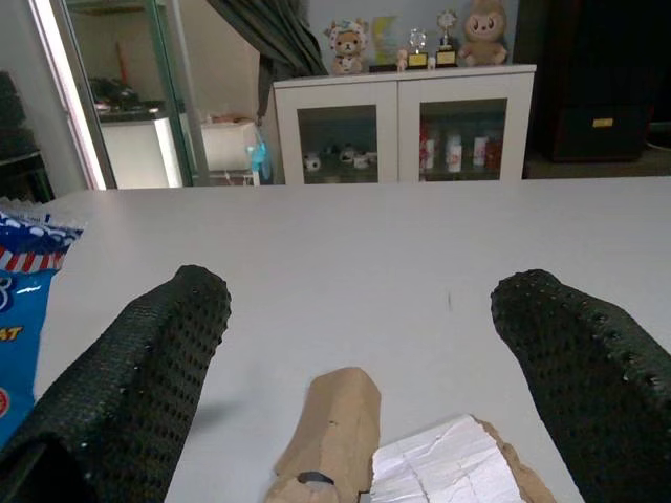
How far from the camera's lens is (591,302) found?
77mm

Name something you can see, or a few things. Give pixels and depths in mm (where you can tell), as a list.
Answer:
- white cabinet (403, 126): 1108 mm
- blue snack bag (26, 305)

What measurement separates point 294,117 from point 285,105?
0.04 m

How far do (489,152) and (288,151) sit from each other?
544 millimetres

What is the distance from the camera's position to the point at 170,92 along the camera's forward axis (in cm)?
132.3

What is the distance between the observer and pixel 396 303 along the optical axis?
360mm

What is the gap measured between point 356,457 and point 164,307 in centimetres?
16.8

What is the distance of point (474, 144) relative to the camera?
113.5cm

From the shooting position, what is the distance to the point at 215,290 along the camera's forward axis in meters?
0.10

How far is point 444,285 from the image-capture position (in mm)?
382

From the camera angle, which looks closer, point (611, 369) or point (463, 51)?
point (611, 369)

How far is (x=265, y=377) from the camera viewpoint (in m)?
0.28

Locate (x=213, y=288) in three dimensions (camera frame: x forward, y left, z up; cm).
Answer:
(9.6, 2.8, -1.0)

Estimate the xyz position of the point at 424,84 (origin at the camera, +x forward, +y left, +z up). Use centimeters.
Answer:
(106.2, -22.7, 41.0)

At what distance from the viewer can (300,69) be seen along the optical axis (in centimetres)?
126.7

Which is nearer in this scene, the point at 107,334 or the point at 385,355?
the point at 107,334

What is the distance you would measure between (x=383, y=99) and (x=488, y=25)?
389 millimetres

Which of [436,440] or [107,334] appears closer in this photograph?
[107,334]
